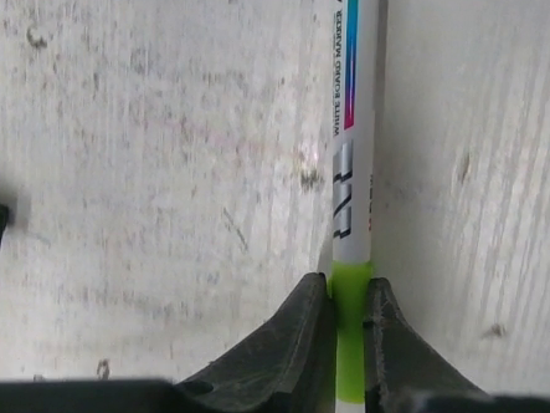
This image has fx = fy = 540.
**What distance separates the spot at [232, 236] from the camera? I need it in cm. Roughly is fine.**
16 cm from the camera.

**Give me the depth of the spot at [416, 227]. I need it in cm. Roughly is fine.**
About 15 cm from the camera.

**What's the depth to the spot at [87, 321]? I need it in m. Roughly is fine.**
The spot at [87, 321] sits about 0.18 m away.

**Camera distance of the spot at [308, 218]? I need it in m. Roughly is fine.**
About 0.15 m.

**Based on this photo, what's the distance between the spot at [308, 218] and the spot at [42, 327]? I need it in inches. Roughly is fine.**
I get 4 in.

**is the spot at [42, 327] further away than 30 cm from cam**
no

